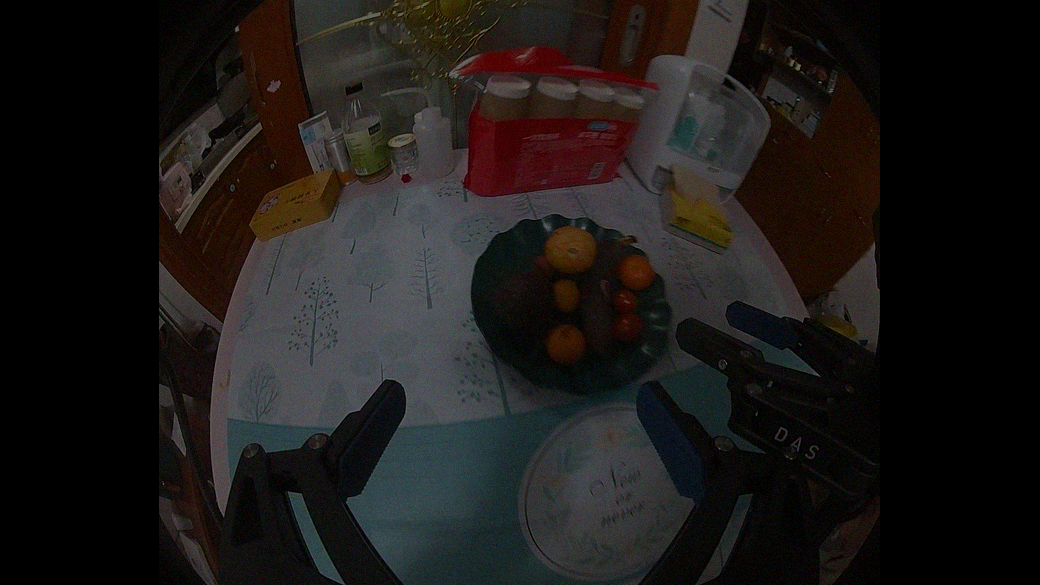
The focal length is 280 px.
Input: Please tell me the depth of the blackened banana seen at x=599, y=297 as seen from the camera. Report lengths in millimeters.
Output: 287
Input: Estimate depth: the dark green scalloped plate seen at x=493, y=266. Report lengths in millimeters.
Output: 325
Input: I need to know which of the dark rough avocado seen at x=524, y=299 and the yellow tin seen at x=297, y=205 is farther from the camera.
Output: yellow tin
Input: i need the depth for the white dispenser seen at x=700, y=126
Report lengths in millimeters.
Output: 386
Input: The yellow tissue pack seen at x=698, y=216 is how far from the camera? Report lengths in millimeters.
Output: 375
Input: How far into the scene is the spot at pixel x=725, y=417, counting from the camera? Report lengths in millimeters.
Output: 262
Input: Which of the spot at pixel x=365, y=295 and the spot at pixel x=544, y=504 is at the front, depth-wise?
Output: spot at pixel x=544, y=504
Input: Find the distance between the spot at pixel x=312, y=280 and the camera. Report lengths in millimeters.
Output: 316
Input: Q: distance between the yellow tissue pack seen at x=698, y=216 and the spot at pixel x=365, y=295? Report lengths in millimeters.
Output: 515
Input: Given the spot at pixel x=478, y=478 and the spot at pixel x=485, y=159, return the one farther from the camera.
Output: spot at pixel x=485, y=159
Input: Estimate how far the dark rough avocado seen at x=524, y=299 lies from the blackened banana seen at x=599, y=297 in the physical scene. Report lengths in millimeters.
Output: 84
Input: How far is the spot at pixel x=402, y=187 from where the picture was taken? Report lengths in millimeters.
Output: 426
